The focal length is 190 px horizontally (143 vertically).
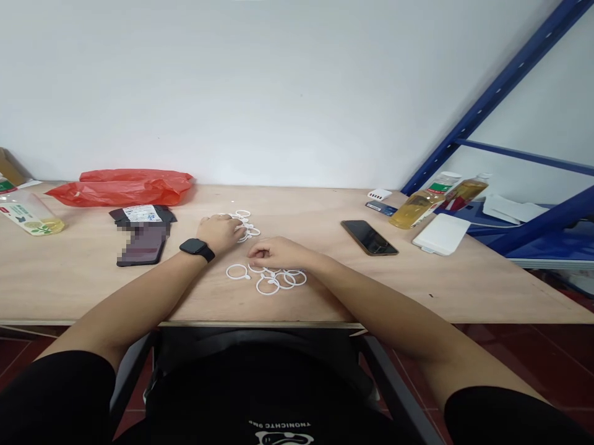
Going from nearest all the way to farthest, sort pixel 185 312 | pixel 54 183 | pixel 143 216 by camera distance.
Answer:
pixel 185 312 → pixel 143 216 → pixel 54 183

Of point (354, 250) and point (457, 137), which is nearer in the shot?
point (354, 250)

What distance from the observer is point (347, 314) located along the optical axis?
35.2cm

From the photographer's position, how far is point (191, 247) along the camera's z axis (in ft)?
1.048

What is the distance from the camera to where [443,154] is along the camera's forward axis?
0.783m

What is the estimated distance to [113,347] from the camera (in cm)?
18.7

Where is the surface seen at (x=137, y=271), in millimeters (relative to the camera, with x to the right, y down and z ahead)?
(-317, 134, 320)

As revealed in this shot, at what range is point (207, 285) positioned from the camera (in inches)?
13.13

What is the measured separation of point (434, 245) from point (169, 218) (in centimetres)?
69.1

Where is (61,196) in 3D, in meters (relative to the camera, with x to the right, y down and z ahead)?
(-0.680, -0.102, 0.403)

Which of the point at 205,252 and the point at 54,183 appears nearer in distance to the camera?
the point at 205,252

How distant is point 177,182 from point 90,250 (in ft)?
1.108

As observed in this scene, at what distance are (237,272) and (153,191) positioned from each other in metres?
0.409

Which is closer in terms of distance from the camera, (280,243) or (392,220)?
(280,243)

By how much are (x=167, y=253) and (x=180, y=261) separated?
12.8 centimetres

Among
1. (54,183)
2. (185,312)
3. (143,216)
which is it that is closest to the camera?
(185,312)

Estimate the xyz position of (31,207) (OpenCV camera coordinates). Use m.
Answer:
(-0.584, -0.043, 0.291)

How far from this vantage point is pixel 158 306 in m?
0.243

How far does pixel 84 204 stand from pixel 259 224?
1.754 ft

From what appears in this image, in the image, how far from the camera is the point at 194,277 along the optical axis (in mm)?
314

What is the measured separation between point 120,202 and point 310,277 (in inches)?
22.45

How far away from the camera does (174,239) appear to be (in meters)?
0.415

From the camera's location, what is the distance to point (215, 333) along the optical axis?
1.262 feet
